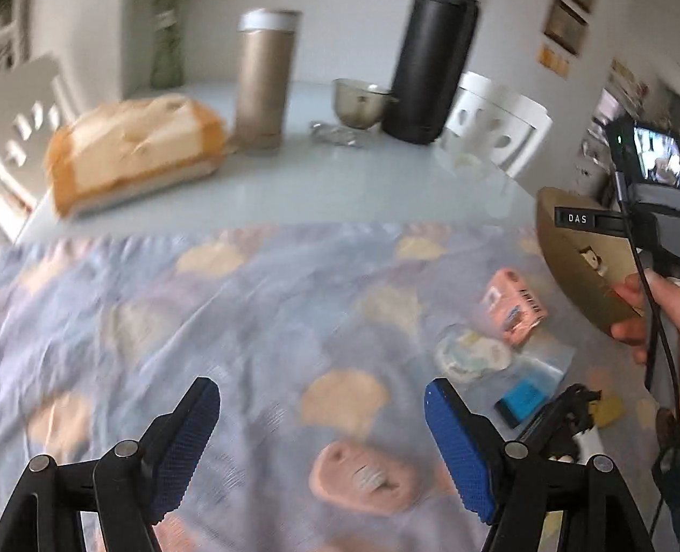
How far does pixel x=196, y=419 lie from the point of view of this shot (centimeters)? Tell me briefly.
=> Along the camera's viewing axis, pixel x=196, y=419 is 8.7 cm out.
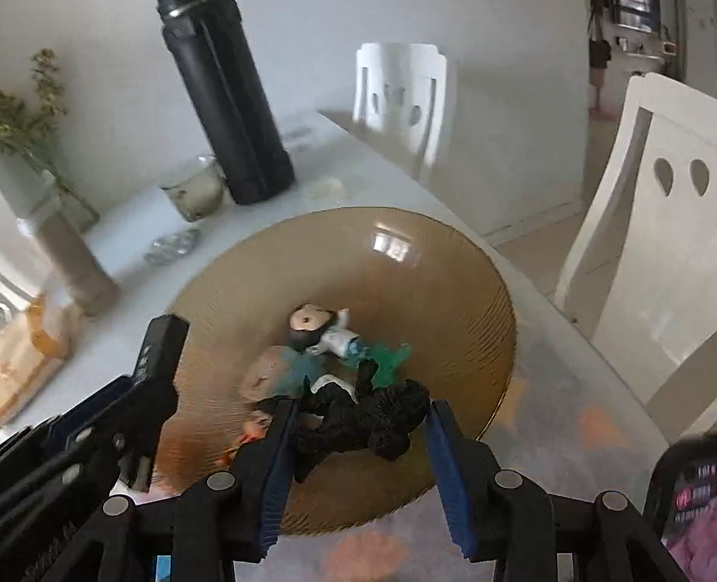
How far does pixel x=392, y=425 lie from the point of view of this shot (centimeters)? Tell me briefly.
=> Along the camera's viewing axis, pixel x=392, y=425 is 10.7 cm out.
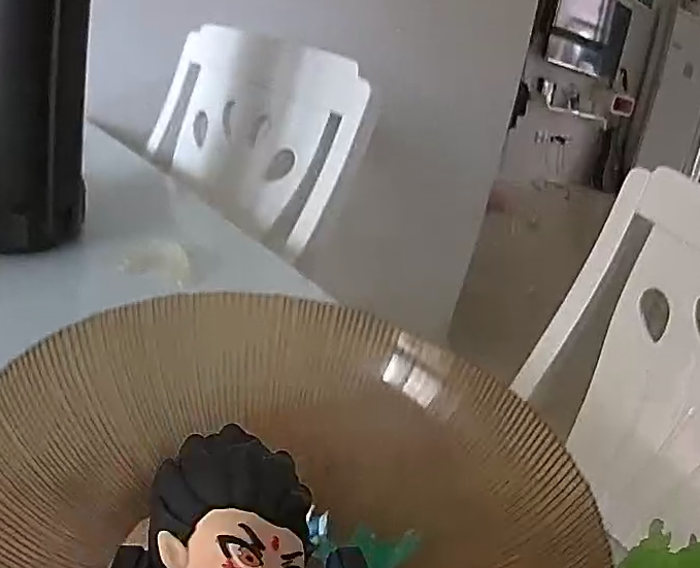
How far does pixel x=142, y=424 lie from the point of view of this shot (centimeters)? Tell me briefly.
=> Along the camera's viewing axis, pixel x=142, y=424 is 29.1 cm out.
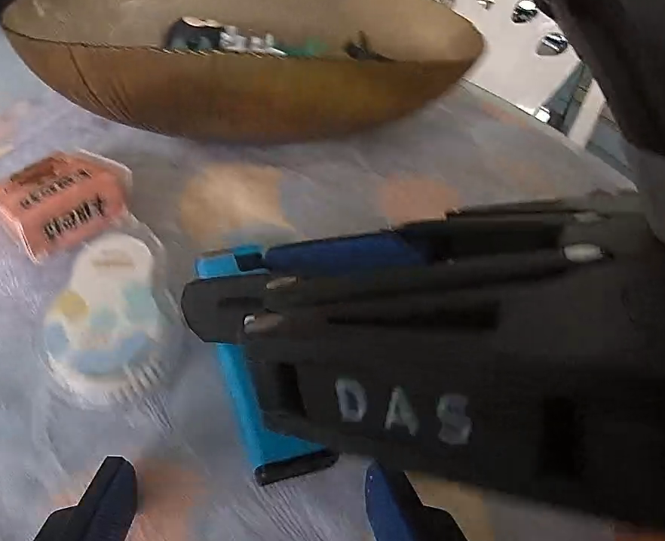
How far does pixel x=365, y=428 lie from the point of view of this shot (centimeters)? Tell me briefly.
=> Along the camera's viewing axis, pixel x=365, y=428 is 5.8 cm out.
